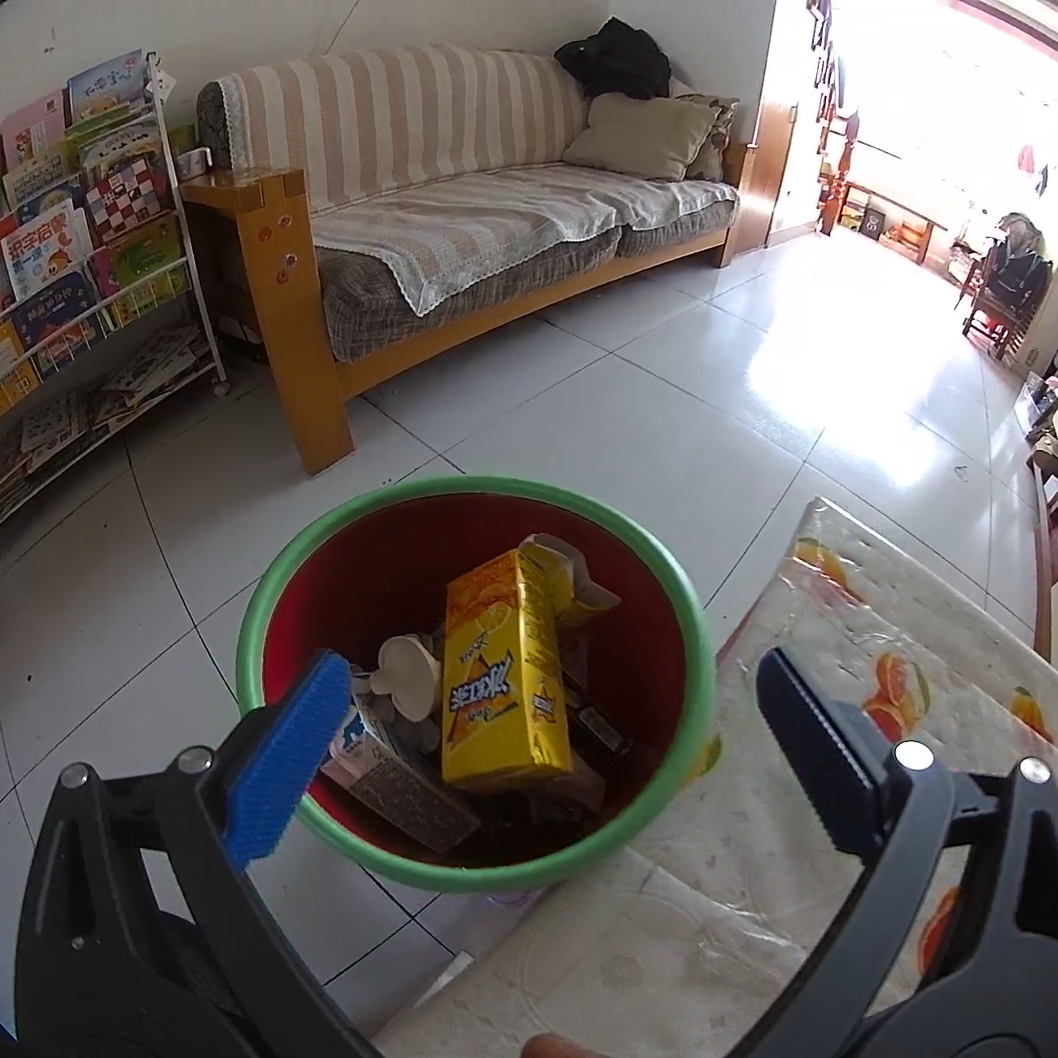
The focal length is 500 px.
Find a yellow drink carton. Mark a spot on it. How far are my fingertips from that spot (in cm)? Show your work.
Where the fingertips would meet: pixel (559, 648), depth ~ 12.9 cm
Yellow drink carton: pixel (502, 684), depth ~ 23.6 cm
Forward = object depth - fingertip depth = 23.6 - 12.9 = 10.7 cm
Right of the fingertips ~ -2.7 cm
Down from the fingertips ~ 5.0 cm
Distance = sqrt(forward**2 + right**2 + down**2) = sqrt(10.7**2 + (-2.7)**2 + 5.0**2) = 12.1 cm
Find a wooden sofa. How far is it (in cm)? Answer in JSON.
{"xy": [478, 245], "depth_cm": 90.0}
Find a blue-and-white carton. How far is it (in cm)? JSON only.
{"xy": [364, 745], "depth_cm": 23.2}
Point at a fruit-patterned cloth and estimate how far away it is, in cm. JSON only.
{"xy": [885, 692], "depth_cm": 25.8}
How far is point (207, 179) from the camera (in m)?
0.688
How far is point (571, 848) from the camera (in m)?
0.177
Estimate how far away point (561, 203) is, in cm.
107.1
